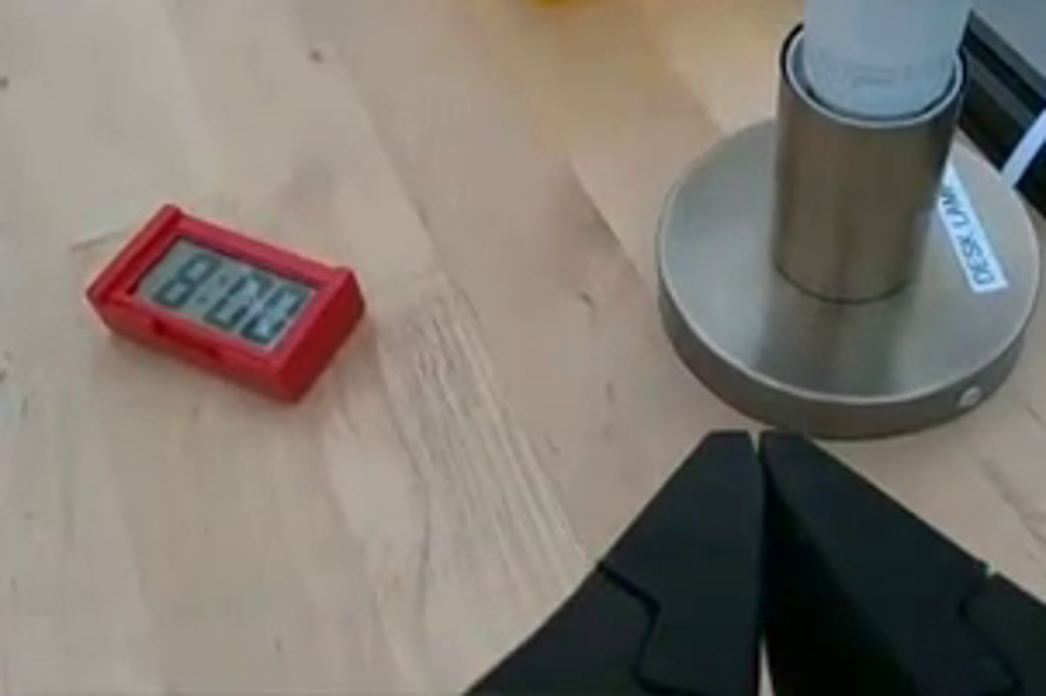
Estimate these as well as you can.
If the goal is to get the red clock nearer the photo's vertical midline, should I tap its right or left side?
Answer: left
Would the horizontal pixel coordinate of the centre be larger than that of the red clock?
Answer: yes
